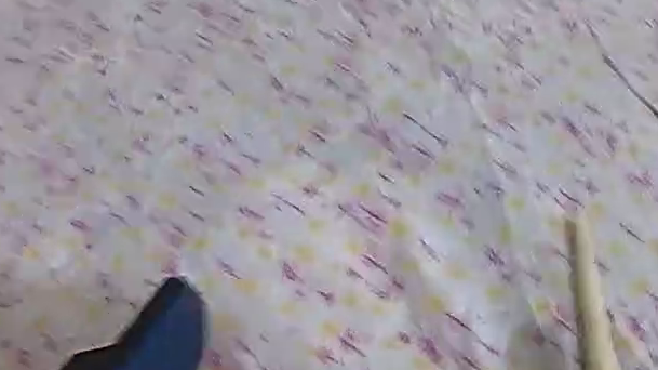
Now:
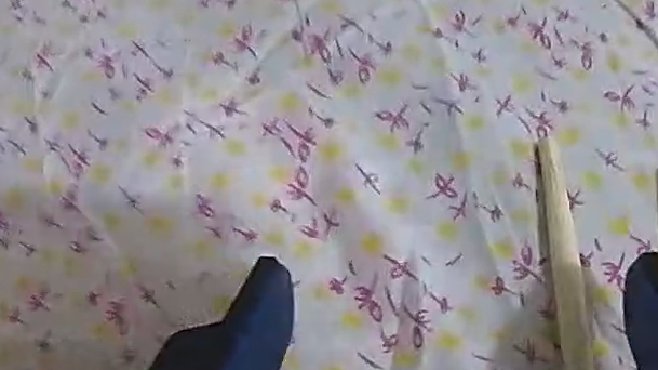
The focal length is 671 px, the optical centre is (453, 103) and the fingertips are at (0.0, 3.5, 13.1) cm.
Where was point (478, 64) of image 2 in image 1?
[519, 154]
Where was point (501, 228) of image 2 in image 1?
[541, 290]
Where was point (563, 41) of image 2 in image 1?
[591, 132]
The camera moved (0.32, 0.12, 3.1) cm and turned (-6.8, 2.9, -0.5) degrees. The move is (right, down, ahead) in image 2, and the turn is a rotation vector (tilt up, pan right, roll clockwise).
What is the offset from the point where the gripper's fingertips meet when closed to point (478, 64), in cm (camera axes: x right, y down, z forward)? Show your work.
Match in image 1: (519, 154)
Lens distortion: too large to triangulate
Estimated depth ~ 16.6 cm
Right of the camera = (x - centre x) * depth / focal length = (478 - 453) * 16.6 / 671 = 0.6 cm
Down from the camera = (y - centre y) * depth / focal length = (64 - 103) * 16.6 / 671 = -1.0 cm
From the fingertips = (right, down, depth) - fingertips = (0.6, -1.0, 16.6) - (0.0, 3.5, 13.1) = (0.6, -4.5, 3.5) cm
Between the fingers? no
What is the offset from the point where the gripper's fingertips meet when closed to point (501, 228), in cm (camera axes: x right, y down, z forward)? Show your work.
Match in image 1: (541, 290)
Lens distortion: too large to triangulate
Estimated depth ~ 14.2 cm
Right of the camera = (x - centre x) * depth / focal length = (501 - 453) * 14.2 / 671 = 1.0 cm
Down from the camera = (y - centre y) * depth / focal length = (228 - 103) * 14.2 / 671 = 2.6 cm
From the fingertips = (right, down, depth) - fingertips = (1.0, 2.6, 14.2) - (0.0, 3.5, 13.1) = (1.0, -0.9, 1.1) cm
Between the fingers? maybe
